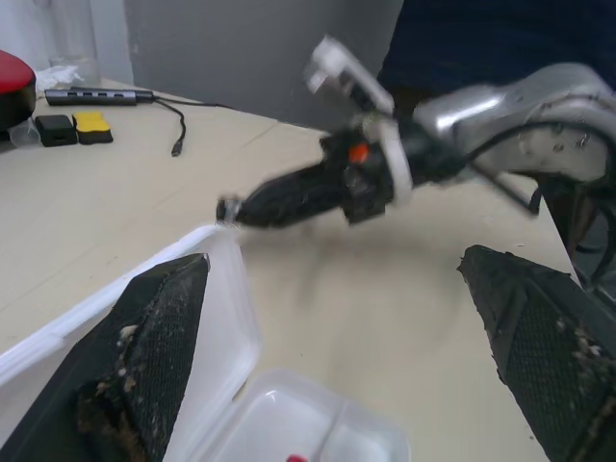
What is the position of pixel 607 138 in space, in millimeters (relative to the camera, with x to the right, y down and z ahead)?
(180, -57, 225)

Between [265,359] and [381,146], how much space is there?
15.3 centimetres

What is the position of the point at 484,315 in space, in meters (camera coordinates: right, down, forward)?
(0.043, 0.020, 0.092)

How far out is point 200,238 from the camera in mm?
167

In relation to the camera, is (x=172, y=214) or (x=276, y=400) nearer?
(x=276, y=400)

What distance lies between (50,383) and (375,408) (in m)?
0.204

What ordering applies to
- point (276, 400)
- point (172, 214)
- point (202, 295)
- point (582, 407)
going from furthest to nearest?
point (172, 214) > point (276, 400) > point (202, 295) > point (582, 407)

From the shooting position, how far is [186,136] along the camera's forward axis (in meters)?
0.526

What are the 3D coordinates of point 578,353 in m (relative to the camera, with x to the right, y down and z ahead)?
(0.044, 0.020, 0.061)

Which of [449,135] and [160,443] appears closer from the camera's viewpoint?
[160,443]

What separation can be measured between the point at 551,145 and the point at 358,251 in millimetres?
168

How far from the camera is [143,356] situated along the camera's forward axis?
0.064 m

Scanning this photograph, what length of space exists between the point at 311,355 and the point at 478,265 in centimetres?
17.3

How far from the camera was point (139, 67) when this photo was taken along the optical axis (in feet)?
2.767

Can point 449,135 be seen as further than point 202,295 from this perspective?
Yes

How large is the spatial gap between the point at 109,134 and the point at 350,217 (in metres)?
0.372

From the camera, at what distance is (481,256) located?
0.095 metres

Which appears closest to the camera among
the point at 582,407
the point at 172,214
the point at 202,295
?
the point at 582,407

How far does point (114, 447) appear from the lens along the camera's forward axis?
59 mm

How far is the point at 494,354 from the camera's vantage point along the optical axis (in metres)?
0.088

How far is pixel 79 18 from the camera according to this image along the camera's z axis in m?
0.618

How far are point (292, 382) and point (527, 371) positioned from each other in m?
0.181

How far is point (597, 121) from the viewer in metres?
0.222
